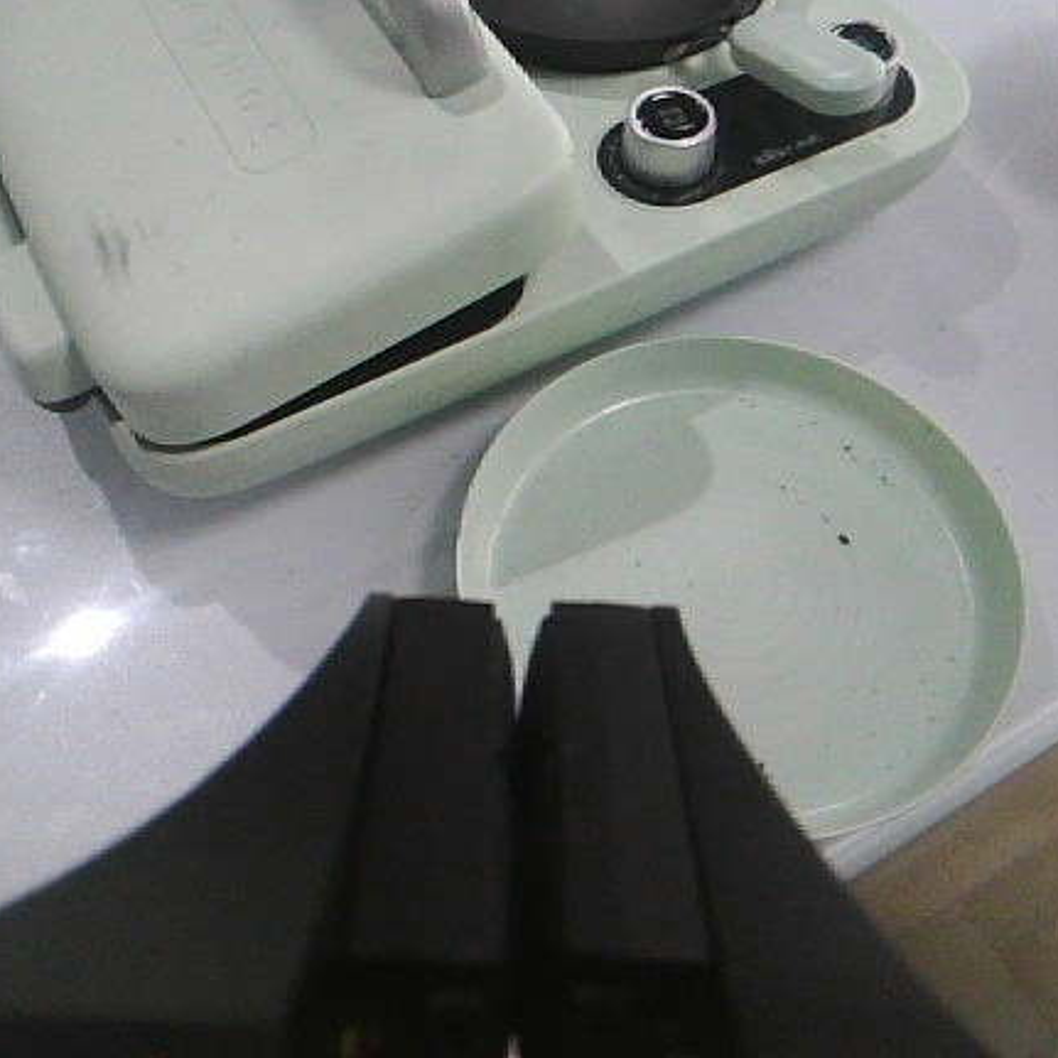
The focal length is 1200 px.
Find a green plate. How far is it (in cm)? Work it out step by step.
Position in the image: (745, 482)
Opposite edges: (517, 415), (1003, 702)
Apparent size = √((1003 − 517)² + (702 − 415)²) = 564 px
True size ≈ 18.4 cm
Depth = focal length × true size / apparent size = 1200 × 18.4 / 564 = 39.1 cm
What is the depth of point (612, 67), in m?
0.474
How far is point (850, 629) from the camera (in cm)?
39.9
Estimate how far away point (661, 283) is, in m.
0.434
